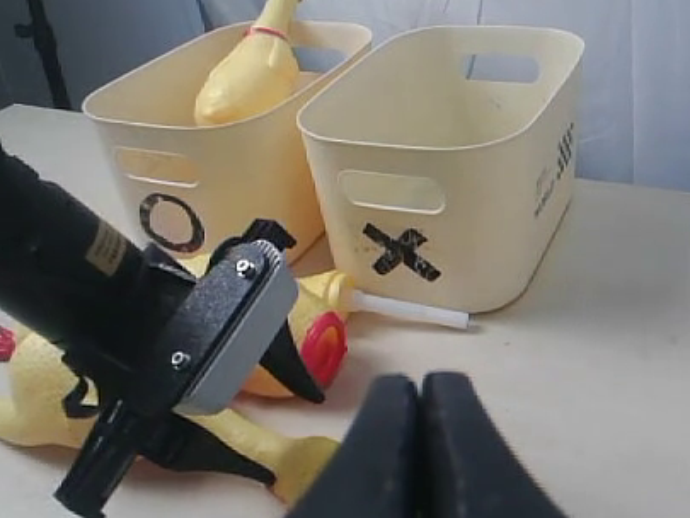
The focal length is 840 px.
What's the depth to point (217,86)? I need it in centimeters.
67.6 centimeters
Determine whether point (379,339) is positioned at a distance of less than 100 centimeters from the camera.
yep
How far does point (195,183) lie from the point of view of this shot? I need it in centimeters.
65.0 centimeters
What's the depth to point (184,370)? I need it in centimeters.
34.3 centimeters
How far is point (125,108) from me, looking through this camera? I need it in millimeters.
735 millimeters
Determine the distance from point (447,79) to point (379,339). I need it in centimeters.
28.6 centimeters
